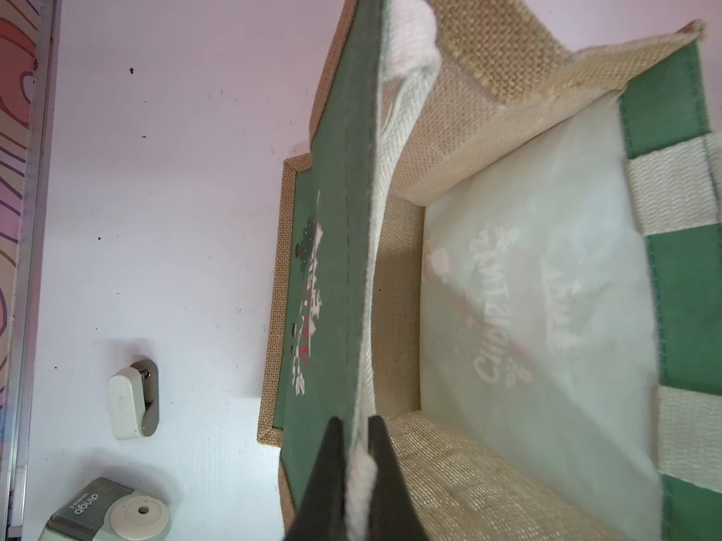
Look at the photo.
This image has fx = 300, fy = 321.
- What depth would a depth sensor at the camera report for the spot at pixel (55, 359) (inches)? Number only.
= 11.4
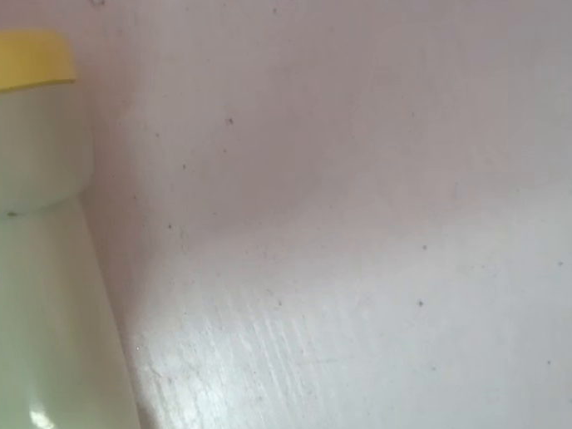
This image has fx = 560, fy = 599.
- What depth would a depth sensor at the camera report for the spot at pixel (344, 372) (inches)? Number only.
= 6.9
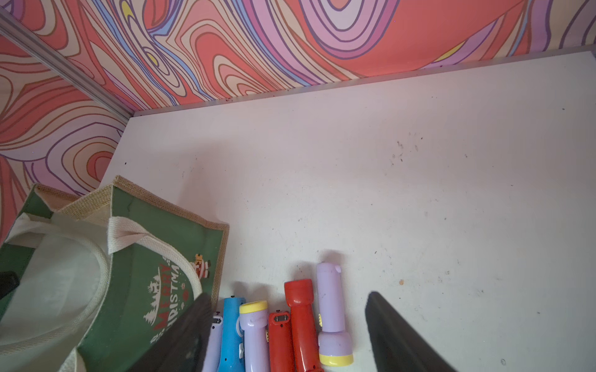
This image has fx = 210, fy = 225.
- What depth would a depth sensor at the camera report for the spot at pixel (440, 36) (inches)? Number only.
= 15.3
